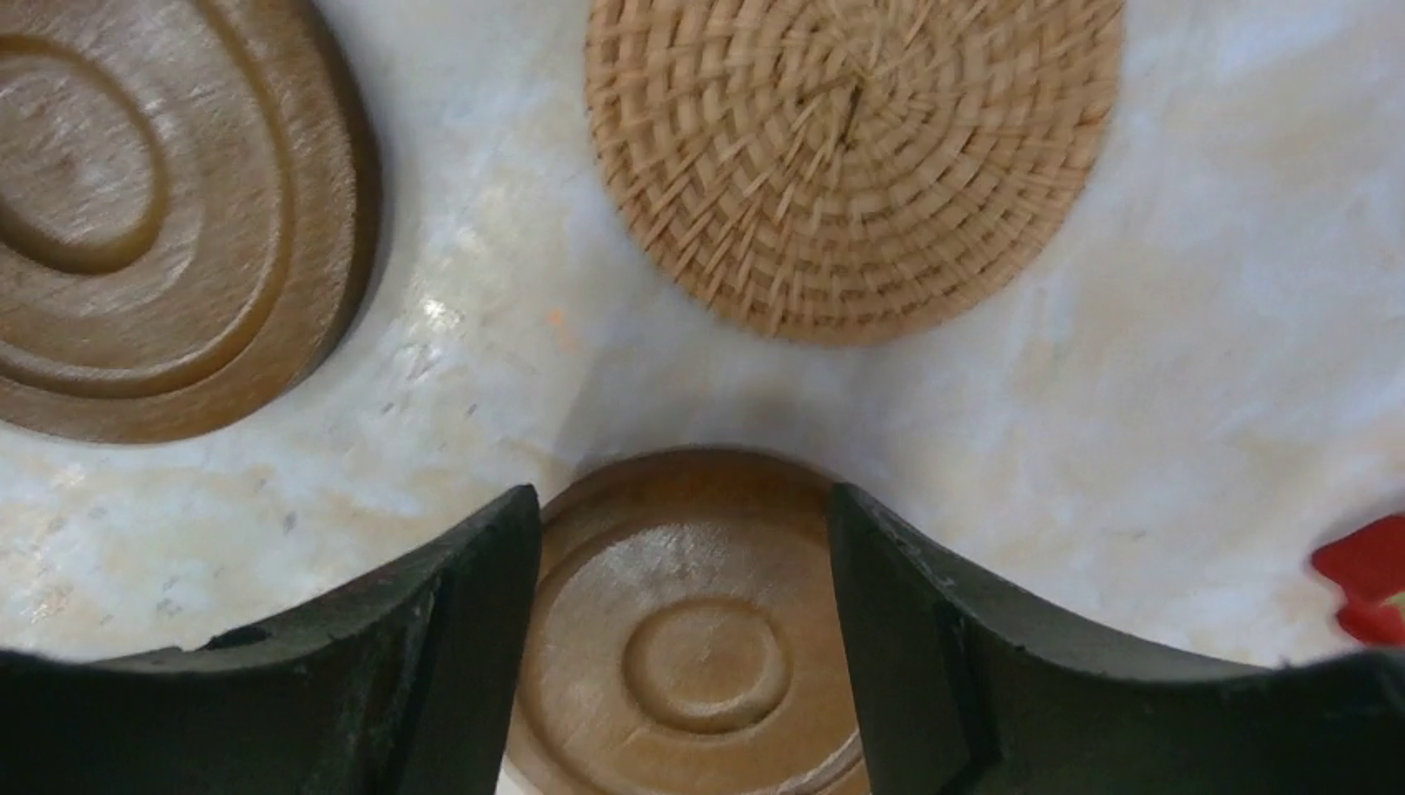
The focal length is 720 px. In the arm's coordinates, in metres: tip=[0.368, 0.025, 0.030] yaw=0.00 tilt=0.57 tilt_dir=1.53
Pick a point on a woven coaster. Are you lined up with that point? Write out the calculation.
Woven coaster: at (845, 141)
Spot straight below the gripper: (683, 490)
Gap right in the image ≈ 0.030 m
Gap up in the image ≈ 0.071 m
Image right, in the arm's axes = (cos(yaw), sin(yaw)) = (cos(0.00), sin(0.00)) = (1.000, 0.000)
Image up, in the arm's axes = (-sin(yaw), cos(yaw)) = (0.000, 1.000)
Move = gap right * image right + gap up * image up = 0.030 * (1.000, 0.000) + 0.071 * (0.000, 1.000) = (0.030, 0.071) m
New position = tip + move = (0.368, 0.025) + (0.030, 0.071) = (0.398, 0.096) m
Distance to move = sqrt(0.030^2 + 0.071^2) = 0.077 m
Lined up (within 0.02 m)? 0.077 >= 0.02, so no
